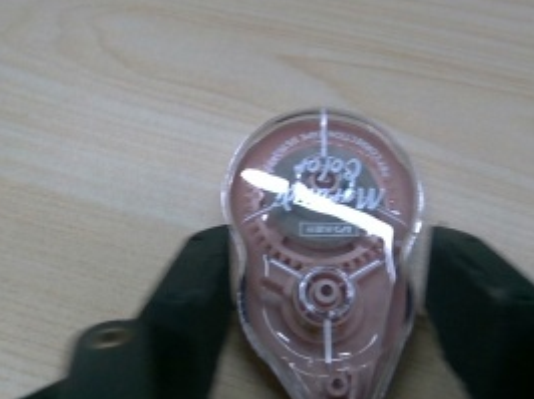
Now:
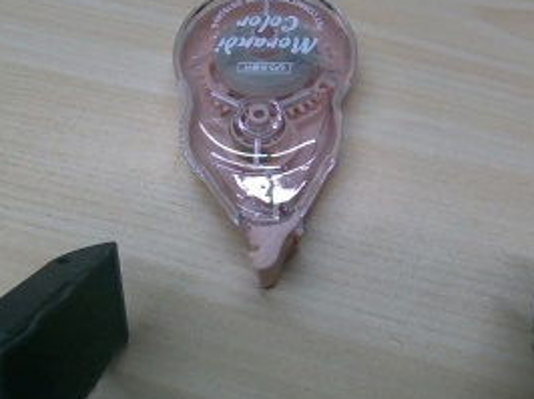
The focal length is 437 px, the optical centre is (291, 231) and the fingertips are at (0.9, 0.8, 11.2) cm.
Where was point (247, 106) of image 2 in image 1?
[312, 281]
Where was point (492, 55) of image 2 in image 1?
out of view
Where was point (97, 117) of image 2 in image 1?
[138, 261]
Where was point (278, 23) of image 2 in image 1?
[339, 168]
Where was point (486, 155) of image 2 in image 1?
out of view
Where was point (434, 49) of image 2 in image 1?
[494, 173]
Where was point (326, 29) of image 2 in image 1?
[392, 176]
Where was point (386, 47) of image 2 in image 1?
[442, 170]
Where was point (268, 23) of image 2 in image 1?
[328, 168]
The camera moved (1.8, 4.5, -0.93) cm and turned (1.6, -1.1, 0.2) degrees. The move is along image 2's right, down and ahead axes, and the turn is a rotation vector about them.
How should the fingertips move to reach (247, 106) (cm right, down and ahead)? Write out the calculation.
Same point in image 1: (312, 281)
Lens distortion: small
Without the rotation = (312, 281) rotated by (-1.6, 1.1, -0.2) degrees = (321, 293)
Shift in y = 293 − 106 = 187 px
Pixels from centre = 293 − 231 = 62 px
Depth = (focal length × move down − pixels from centre × move ahead) / shift = (437 × 4.5 − 62 × (-0.93)) / 187 = (1966.5 − (-57.66)) / 187 = 2024.16 / 187 = 10.8 cm
Right of the camera = (x − centre x) × depth / focal length = (247 − 291) × 10.8 / 437 = -1.1 cm
Down from the camera = (y − centre y) × depth / focal length = (106 − 231) × 10.8 / 437 = -3.1 cm
From the fingertips = (right, down, depth) − fingertips = (-1.1, -3.1, 10.8) − (0.9, 0.8, 11.2) = (-2.0, -3.9, -0.4) cm
Between the fingers? no
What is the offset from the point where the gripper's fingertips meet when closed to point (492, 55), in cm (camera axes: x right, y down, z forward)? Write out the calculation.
Same point in image 1: out of view, so can't triangulate
Depth ≈ 13.9 cm
Right of the camera = (x − centre x) × depth / focal length = (492 − 291) × 13.9 / 437 = 6.4 cm
Down from the camera = (y − centre y) × depth / focal length = (55 − 231) × 13.9 / 437 = -5.6 cm
From the fingertips = (right, down, depth) − fingertips = (6.4, -5.6, 13.9) − (0.9, 0.8, 11.2) = (5.5, -6.4, 2.7) cm
Between the fingers? no
